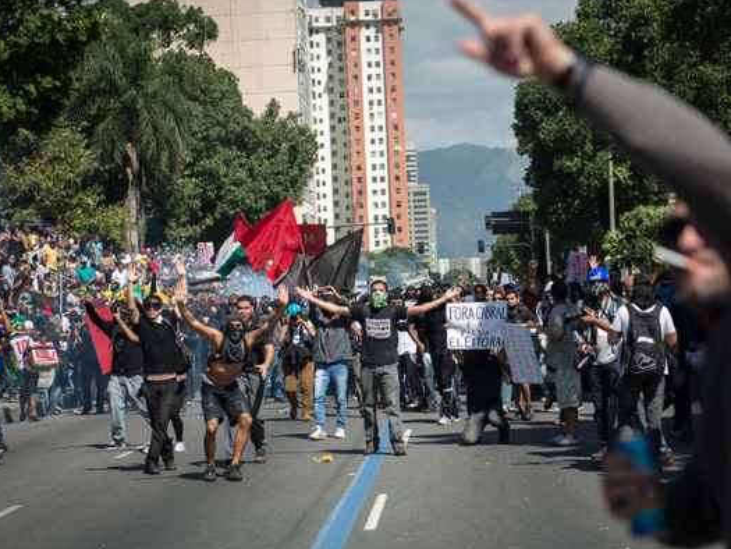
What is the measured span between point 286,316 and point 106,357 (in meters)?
3.15

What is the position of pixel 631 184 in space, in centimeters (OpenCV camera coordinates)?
(1098, -371, 6149)

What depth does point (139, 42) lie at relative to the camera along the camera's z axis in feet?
183

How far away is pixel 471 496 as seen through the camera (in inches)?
510

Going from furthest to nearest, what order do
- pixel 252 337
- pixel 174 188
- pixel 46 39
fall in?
1. pixel 174 188
2. pixel 46 39
3. pixel 252 337

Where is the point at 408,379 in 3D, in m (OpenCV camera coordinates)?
(0.75, 1.81, 25.69)

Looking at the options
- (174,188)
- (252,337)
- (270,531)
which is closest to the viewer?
(270,531)

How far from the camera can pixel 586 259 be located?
3747 cm

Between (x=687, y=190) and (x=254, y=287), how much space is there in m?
40.7

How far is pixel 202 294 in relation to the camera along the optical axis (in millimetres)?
38042

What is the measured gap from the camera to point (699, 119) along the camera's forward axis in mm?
2947

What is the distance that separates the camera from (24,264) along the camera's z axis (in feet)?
111

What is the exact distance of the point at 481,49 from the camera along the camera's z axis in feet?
9.40

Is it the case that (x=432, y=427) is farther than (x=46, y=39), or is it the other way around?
(x=46, y=39)

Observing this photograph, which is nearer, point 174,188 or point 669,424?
point 669,424

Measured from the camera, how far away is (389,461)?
639 inches

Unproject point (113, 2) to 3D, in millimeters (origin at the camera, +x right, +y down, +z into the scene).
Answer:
(-12248, -13229, 72250)

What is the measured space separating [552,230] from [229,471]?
172 feet

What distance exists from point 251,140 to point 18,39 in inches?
1363

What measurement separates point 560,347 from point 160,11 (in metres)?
61.7

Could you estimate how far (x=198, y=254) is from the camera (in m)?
58.7

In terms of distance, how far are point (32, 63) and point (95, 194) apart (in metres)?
7.46

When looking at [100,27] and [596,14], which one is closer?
[100,27]
